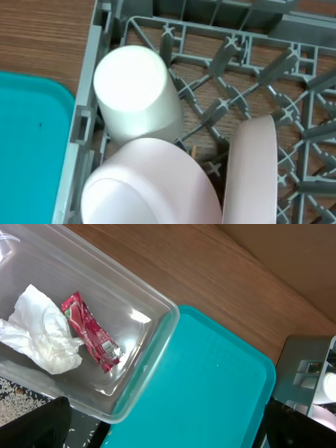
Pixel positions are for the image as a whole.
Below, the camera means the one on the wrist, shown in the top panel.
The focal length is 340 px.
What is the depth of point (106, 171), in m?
0.254
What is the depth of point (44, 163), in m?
0.351
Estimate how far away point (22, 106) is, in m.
0.360
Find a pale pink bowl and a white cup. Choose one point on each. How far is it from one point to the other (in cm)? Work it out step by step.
Pale pink bowl: at (150, 209), depth: about 24.0 cm
White cup: at (133, 92), depth: about 25.9 cm
Gap in the image plane: about 8.6 cm
Depth gap = 25.9 - 24.0 = 1.9 cm
Total distance = sqrt(gap in the image plane^2 + depth gap^2) = sqrt(8.6^2 + 1.9^2) = 8.8 cm
